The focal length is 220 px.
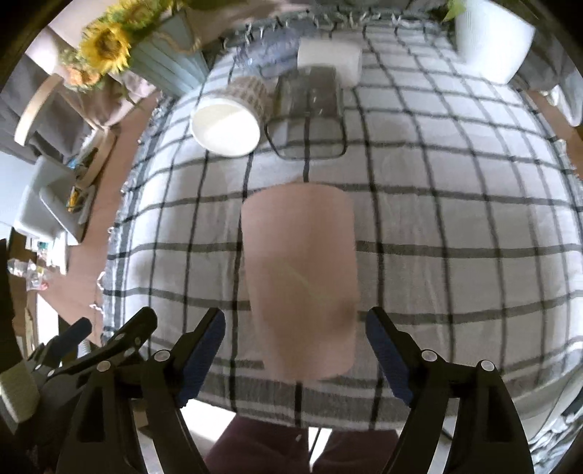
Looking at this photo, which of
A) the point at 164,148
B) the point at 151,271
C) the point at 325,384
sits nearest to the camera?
the point at 325,384

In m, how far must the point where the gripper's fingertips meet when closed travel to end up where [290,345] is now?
0.02

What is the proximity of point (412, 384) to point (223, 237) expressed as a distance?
19.4 centimetres

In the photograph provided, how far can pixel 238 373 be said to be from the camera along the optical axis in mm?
173

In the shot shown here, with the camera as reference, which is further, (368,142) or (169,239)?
(169,239)

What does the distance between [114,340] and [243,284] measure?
119 mm

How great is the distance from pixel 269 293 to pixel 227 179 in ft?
0.52

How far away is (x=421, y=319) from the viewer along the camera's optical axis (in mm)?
147

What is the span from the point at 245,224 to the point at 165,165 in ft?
0.75

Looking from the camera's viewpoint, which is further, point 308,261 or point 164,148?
point 164,148

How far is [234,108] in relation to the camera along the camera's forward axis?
16.9 cm

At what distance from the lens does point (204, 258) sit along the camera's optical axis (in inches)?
8.27

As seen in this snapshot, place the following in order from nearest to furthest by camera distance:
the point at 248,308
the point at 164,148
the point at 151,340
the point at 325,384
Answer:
the point at 325,384, the point at 248,308, the point at 151,340, the point at 164,148

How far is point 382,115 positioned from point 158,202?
292 millimetres

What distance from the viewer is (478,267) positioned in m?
0.14

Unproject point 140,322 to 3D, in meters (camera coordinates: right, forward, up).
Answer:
(-0.106, 0.121, -0.050)

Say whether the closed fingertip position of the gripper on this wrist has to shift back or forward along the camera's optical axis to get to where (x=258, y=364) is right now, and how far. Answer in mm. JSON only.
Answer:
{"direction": "forward", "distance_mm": 43}

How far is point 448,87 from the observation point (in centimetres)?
18.8

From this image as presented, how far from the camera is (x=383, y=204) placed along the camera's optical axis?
177mm

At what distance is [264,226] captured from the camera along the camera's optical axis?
12.3cm

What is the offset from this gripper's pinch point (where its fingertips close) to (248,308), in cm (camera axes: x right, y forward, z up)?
(-4.1, 5.7, -1.3)

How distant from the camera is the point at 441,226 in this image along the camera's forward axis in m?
0.16

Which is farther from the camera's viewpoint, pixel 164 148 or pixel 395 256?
pixel 164 148

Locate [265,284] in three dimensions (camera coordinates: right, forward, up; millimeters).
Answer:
(-16, 120, -19)

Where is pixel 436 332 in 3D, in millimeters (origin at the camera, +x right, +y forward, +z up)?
(110, 141, -64)

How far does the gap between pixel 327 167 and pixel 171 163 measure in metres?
0.22

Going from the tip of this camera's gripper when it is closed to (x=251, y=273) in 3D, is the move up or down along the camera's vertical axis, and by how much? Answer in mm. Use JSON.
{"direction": "up", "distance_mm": 23}
